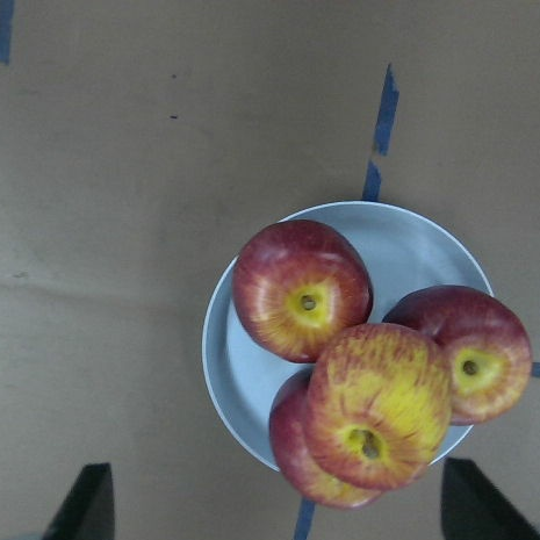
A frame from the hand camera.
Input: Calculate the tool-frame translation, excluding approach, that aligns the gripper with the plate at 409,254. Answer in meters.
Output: Shift 0.097m right and 0.057m up.
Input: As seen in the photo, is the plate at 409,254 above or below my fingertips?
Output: In the photo, the plate at 409,254 is above the fingertips.
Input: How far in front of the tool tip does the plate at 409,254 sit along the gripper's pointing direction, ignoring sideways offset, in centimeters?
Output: 18.4cm.
